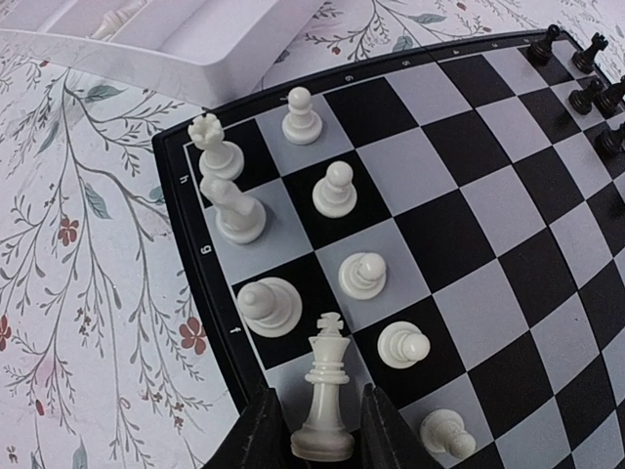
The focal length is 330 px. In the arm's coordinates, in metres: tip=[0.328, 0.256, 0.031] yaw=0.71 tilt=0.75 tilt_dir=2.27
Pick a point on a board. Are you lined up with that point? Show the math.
Board: at (491, 207)
Spot straight below the gripper: (318, 402)
Error right in the picture ≈ 0.072 m
Error up in the picture ≈ 0.066 m
Picture right, in the arm's axes = (cos(yaw), sin(yaw)) = (cos(0.71), sin(0.71)) = (0.758, 0.652)
Picture up, in the arm's axes = (-sin(yaw), cos(yaw)) = (-0.652, 0.758)
Move = error right × picture right + error up × picture up = 0.072 × (0.758, 0.652) + 0.066 × (-0.652, 0.758) = (0.012, 0.097) m
New position = tip + move = (0.328, 0.256) + (0.012, 0.097) = (0.340, 0.353) m
Distance to move = √(0.012² + 0.097²) = 0.098 m
Lined up (within 0.02 m)? 0.098 ≥ 0.02, so no
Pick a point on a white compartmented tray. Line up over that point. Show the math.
White compartmented tray: at (202, 53)
Spot straight below the gripper: (318, 402)
Error right in the picture ≈ -0.062 m
Error up in the picture ≈ 0.172 m
Picture right, in the arm's axes = (cos(yaw), sin(yaw)) = (cos(0.71), sin(0.71)) = (0.758, 0.652)
Picture up, in the arm's axes = (-sin(yaw), cos(yaw)) = (-0.652, 0.758)
Move = error right × picture right + error up × picture up = -0.062 × (0.758, 0.652) + 0.172 × (-0.652, 0.758) = (-0.159, 0.090) m
New position = tip + move = (0.328, 0.256) + (-0.159, 0.090) = (0.169, 0.346) m
Distance to move = √((-0.159)² + 0.090²) = 0.183 m
Lined up before the move (within 0.02 m)? 0.183 ≥ 0.02, so no
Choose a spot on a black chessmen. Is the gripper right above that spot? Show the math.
Black chessmen: at (582, 59)
Spot straight below the gripper: (318, 402)
Error right in the picture ≈ 0.175 m
Error up in the picture ≈ 0.169 m
Picture right, in the arm's axes = (cos(yaw), sin(yaw)) = (cos(0.71), sin(0.71)) = (0.758, 0.652)
Picture up, in the arm's axes = (-sin(yaw), cos(yaw)) = (-0.652, 0.758)
Move = error right × picture right + error up × picture up = 0.175 × (0.758, 0.652) + 0.169 × (-0.652, 0.758) = (0.022, 0.242) m
New position = tip + move = (0.328, 0.256) + (0.022, 0.242) = (0.350, 0.498) m
Distance to move = √(0.022² + 0.242²) = 0.243 m
Lined up (within 0.02 m)? 0.243 ≥ 0.02, so no
